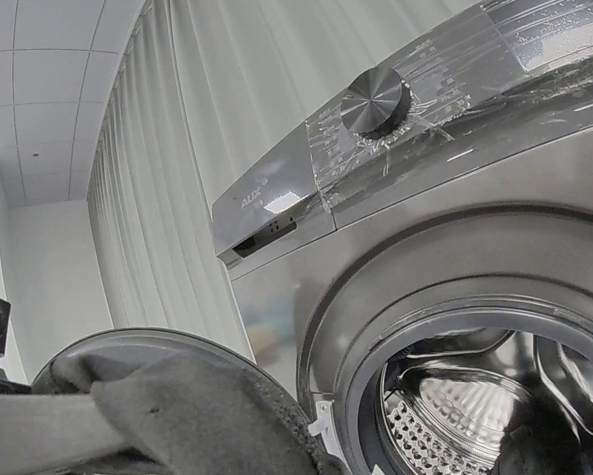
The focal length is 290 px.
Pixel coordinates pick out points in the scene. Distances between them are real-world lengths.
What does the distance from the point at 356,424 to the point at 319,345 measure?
10.4cm

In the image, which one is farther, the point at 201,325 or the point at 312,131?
the point at 201,325

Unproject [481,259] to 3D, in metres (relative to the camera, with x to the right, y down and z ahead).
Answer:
(0.138, 0.012, 0.197)

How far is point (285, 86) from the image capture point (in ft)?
2.979

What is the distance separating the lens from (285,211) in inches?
12.22

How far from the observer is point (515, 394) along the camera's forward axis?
0.386m

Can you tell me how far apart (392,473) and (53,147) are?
4196mm

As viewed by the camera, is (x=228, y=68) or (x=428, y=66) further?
(x=228, y=68)

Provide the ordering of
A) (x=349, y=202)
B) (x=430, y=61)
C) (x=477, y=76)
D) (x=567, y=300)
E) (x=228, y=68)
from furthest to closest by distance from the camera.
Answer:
(x=228, y=68) → (x=349, y=202) → (x=430, y=61) → (x=477, y=76) → (x=567, y=300)

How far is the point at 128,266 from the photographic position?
2.378m

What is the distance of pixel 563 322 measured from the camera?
148 millimetres

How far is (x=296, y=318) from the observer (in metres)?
0.331

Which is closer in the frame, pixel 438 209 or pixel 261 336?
pixel 438 209

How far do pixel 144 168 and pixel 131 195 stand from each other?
0.407 meters

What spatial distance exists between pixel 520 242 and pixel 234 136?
3.467 feet

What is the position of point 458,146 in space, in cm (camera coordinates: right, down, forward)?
(11.4, -6.9, 19.3)

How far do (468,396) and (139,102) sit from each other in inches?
98.11

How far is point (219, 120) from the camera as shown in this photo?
114.1 cm

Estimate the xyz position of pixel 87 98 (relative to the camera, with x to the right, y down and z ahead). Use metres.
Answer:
(-2.117, -1.536, 2.566)

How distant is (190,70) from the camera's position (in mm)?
1332

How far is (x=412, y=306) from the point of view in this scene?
0.782 ft

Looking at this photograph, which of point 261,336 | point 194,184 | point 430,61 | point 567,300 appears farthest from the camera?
point 194,184

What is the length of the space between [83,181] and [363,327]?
15.532 feet
